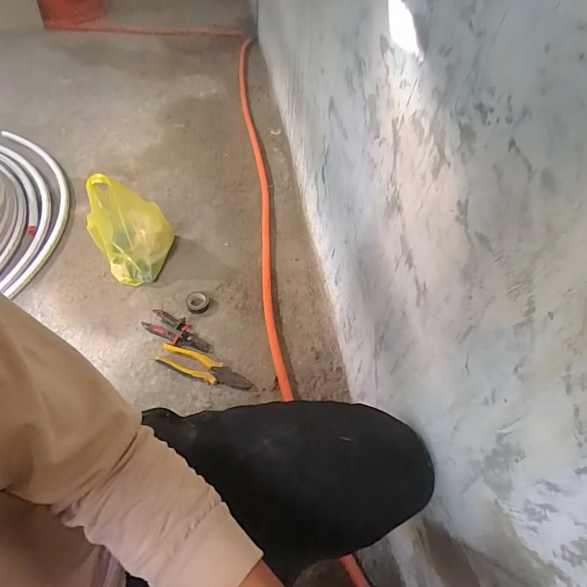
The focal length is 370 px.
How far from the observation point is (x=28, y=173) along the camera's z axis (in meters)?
1.159

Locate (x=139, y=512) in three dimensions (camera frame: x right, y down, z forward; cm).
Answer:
(-11.4, 16.3, 27.4)

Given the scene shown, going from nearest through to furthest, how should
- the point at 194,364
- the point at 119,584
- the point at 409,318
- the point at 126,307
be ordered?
the point at 119,584
the point at 409,318
the point at 194,364
the point at 126,307

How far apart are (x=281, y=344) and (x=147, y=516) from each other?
611 mm

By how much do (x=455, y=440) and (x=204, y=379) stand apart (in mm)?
550

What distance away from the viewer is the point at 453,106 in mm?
343

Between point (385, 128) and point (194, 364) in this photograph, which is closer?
point (385, 128)

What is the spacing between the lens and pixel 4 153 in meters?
1.218

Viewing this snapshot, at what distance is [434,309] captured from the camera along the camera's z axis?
0.408 m

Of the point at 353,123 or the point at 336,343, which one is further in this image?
the point at 336,343

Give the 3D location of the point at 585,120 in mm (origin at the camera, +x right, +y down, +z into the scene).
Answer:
(174, -103, 219)

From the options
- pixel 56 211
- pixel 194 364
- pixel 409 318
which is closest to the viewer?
pixel 409 318

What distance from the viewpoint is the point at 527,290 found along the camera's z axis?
27.4 cm

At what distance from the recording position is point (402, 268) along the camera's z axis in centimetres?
48.6

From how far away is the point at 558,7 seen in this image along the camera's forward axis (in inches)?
9.10

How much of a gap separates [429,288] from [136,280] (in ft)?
2.529

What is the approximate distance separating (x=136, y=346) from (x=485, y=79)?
81.7 centimetres

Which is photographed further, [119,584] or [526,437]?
[119,584]

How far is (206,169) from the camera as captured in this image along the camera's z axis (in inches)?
49.96

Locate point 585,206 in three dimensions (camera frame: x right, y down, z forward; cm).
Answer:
(17.7, -5.3, 22.3)

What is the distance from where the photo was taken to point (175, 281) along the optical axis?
3.219ft

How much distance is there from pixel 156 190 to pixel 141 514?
1.080 metres

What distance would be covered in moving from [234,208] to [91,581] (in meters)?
0.990
